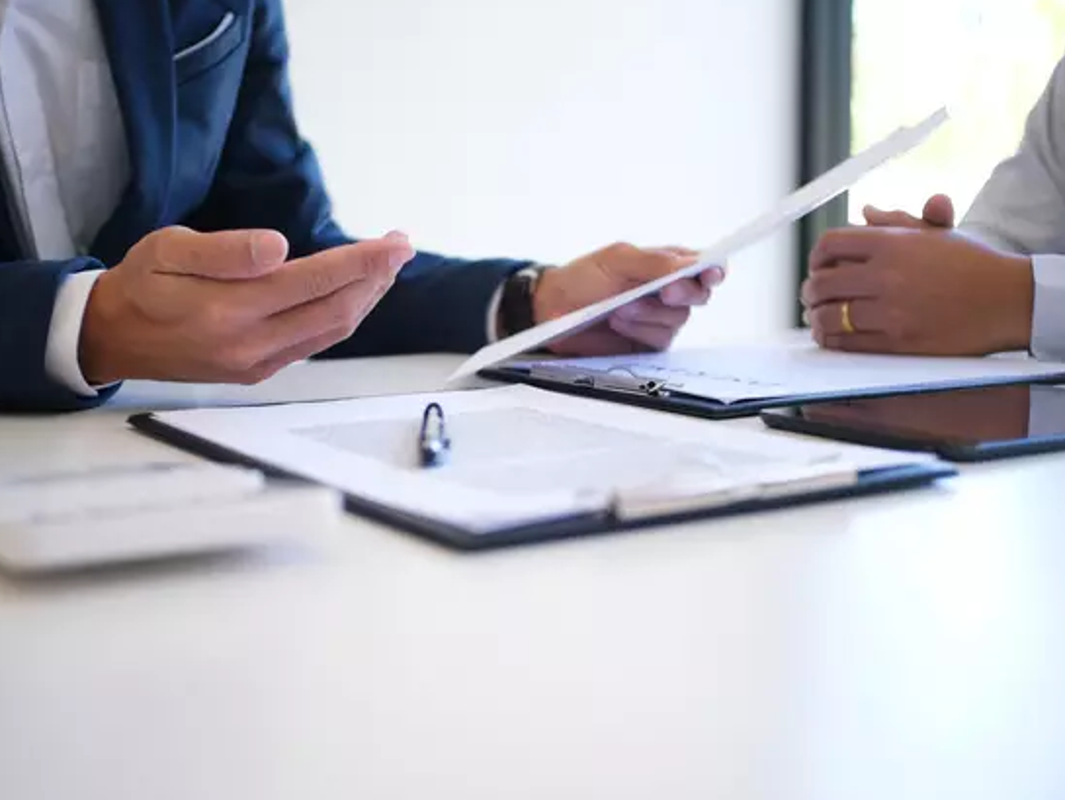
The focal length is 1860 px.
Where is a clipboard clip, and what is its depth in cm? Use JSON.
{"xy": [608, 380], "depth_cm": 112.0}
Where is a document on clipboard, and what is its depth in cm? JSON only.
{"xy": [532, 462], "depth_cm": 84.7}
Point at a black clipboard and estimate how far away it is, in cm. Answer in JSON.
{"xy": [563, 525], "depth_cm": 74.6}
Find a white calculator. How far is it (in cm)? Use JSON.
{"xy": [124, 513], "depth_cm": 70.7}
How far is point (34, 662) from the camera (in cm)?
63.9
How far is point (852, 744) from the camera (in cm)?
60.4
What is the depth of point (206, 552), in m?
0.72
